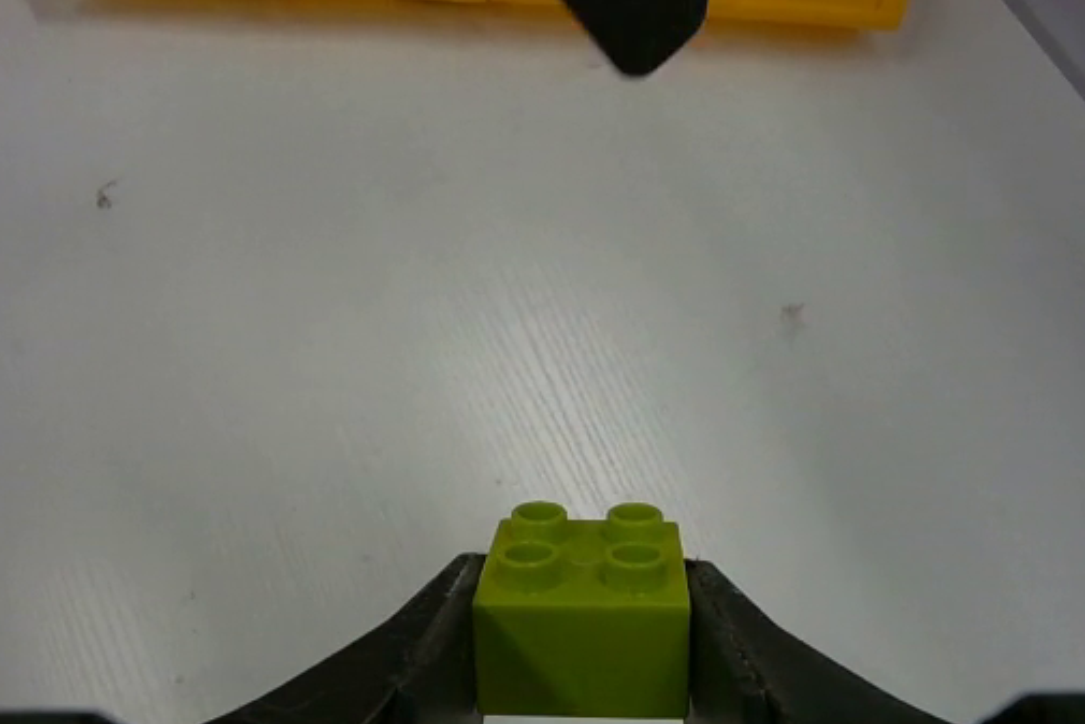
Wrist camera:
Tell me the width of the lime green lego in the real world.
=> 3.0 cm
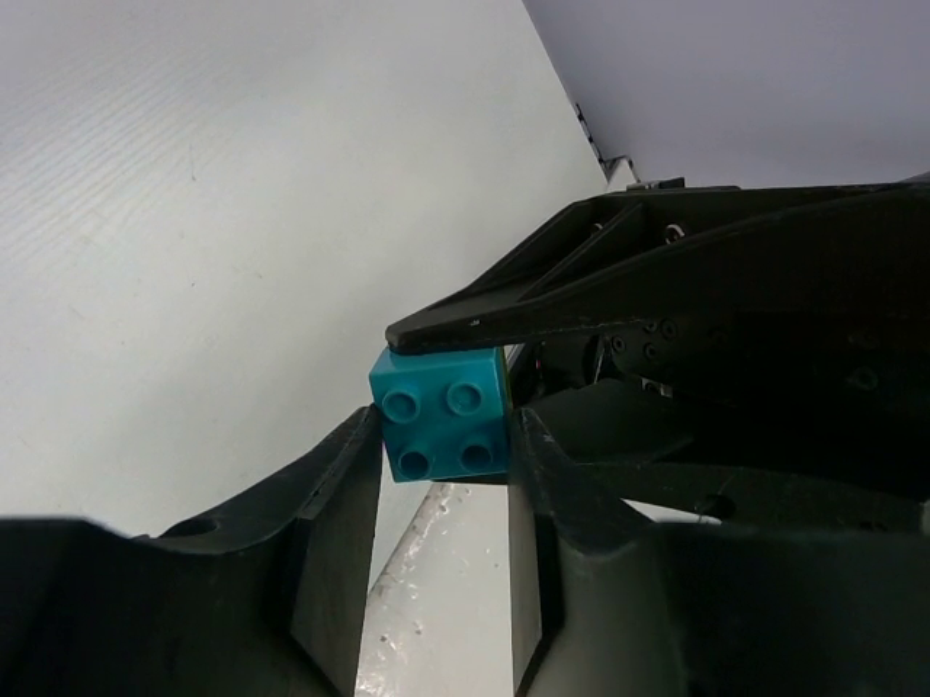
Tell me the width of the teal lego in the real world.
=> 3.0 cm
